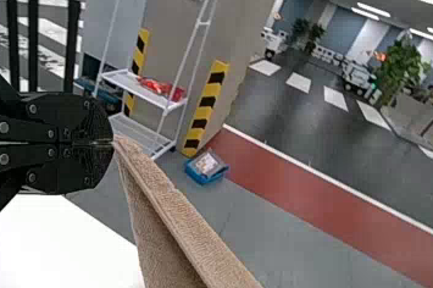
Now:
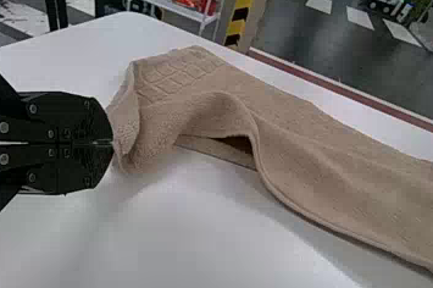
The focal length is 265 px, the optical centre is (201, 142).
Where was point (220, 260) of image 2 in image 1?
out of view
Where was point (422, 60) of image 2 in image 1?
[391, 145]
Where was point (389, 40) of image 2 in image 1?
[362, 123]
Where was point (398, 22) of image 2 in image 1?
[370, 104]
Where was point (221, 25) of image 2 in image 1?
[188, 110]
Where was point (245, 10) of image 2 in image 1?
[212, 98]
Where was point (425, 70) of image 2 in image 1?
[394, 155]
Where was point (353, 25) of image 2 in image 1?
[328, 105]
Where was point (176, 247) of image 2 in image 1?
out of view
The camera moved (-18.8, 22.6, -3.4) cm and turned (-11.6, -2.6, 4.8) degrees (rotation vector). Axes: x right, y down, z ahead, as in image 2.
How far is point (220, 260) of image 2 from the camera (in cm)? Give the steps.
Match in image 1: out of view, so can't triangulate
Estimated depth: about 20.2 cm
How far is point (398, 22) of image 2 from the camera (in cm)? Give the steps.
Match in image 1: (370, 104)
Lens distortion: small
Without the rotation = (370, 104) rotated by (11.6, 2.6, -4.8) degrees = (392, 28)
Shift in x = 392 - 398 = -6 px, too small to triangulate
Estimated depth: about 693.1 cm
